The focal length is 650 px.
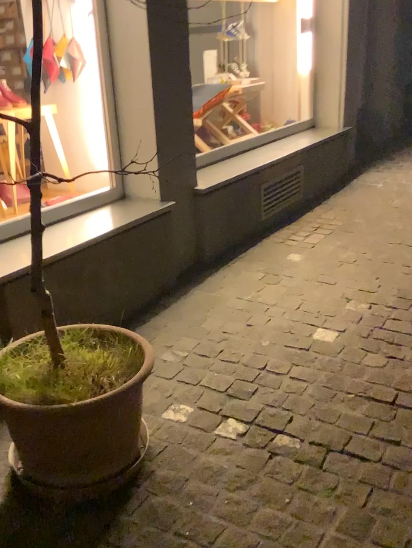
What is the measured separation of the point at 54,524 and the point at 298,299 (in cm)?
165

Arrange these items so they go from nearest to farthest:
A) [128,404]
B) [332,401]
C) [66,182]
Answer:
1. [128,404]
2. [332,401]
3. [66,182]

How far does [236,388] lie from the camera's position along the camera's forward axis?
2397 mm

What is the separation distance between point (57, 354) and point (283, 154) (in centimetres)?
280

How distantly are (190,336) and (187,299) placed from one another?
374 millimetres

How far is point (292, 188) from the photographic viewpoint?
4.40m

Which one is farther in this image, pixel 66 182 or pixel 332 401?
pixel 66 182

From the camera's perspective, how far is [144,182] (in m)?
3.21

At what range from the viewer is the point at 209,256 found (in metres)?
3.59

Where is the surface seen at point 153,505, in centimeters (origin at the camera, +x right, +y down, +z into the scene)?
(-15, 65, 184)

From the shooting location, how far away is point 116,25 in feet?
9.78

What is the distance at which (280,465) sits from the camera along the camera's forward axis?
6.54ft

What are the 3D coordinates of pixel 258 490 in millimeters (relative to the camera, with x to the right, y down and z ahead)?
(151, 627, 1892)

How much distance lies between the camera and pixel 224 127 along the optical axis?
14.7ft

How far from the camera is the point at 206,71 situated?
4.56m

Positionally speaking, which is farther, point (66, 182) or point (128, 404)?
point (66, 182)

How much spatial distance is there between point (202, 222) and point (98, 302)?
3.08 ft

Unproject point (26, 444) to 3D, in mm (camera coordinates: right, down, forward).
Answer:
(-495, 472, 1799)

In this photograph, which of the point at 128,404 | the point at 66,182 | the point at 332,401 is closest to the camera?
the point at 128,404

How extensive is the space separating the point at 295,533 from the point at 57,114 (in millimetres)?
2399

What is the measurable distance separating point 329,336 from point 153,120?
50.8 inches

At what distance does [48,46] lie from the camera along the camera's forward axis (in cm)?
314
